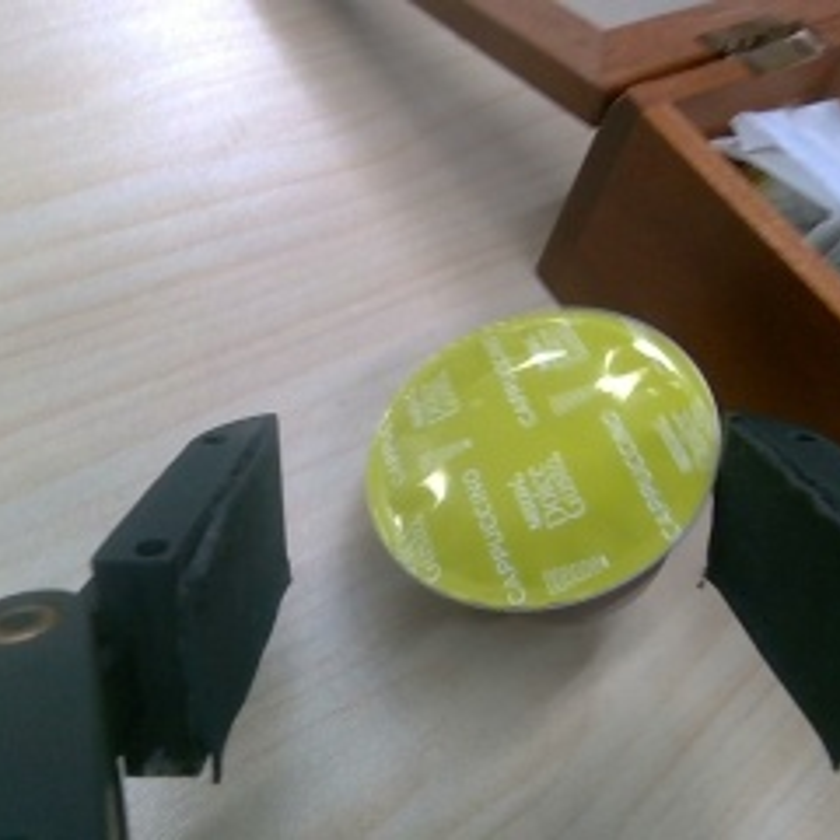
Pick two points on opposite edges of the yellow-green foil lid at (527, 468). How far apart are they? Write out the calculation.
Physical span ≈ 4.4 cm
Edge pixels: (383, 541), (702, 381)
Span in pixels = √((702 − 383)² + (541 − 381)²) = 357 px
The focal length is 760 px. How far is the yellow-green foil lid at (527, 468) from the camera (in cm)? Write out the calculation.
Distance from the camera = focal length × physical span / span in pixels = 760 × 4.4 / 357 = 9.4 cm
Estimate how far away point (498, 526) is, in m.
0.096
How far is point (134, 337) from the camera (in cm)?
14.9
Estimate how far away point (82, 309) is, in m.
0.149
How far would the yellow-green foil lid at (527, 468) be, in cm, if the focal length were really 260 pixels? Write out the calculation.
Distance from the camera = focal length × physical span / span in pixels = 260 × 4.4 / 357 = 3.2 cm
